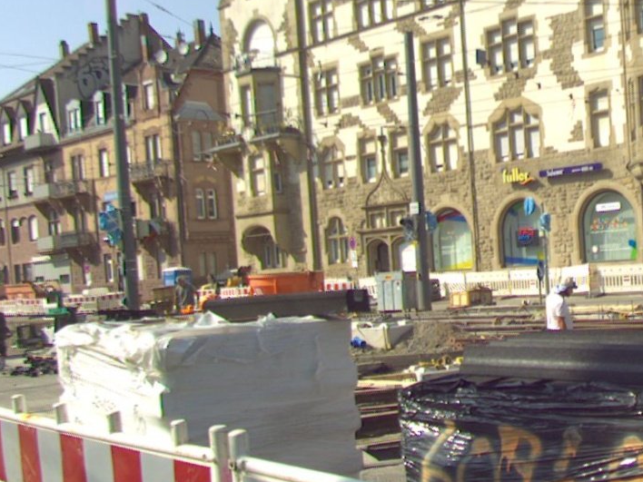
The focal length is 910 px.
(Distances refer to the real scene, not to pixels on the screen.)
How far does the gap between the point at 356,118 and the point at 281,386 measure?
104 ft

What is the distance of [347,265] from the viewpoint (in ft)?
150

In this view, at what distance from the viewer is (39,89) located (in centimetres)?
7082

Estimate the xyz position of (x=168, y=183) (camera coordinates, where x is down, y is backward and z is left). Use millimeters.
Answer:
(-3303, -57700, 8847)

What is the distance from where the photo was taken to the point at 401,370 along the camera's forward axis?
14.5 metres

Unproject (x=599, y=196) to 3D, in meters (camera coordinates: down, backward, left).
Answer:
(-1.74, -34.51, -10.89)

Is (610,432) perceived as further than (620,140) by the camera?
No

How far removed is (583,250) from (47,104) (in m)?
46.8

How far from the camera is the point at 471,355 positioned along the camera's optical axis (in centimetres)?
1455

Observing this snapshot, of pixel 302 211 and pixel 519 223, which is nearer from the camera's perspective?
pixel 519 223

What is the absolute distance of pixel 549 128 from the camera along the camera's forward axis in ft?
118

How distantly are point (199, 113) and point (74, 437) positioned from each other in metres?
49.8

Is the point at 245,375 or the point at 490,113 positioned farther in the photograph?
the point at 490,113

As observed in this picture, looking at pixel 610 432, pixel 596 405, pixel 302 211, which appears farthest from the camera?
pixel 302 211

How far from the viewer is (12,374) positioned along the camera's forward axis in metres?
20.7

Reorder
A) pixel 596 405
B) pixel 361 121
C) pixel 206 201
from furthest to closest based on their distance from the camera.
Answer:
pixel 206 201 → pixel 361 121 → pixel 596 405

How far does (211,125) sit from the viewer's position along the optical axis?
58.9 meters

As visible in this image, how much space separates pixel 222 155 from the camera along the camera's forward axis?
50865 millimetres

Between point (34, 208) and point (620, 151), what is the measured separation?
48225 mm

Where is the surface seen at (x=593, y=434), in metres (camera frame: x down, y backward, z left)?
(2.16, -9.98, -3.10)

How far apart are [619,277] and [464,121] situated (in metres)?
11.6

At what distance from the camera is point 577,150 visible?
3488cm

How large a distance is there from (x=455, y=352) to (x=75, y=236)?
56552 mm
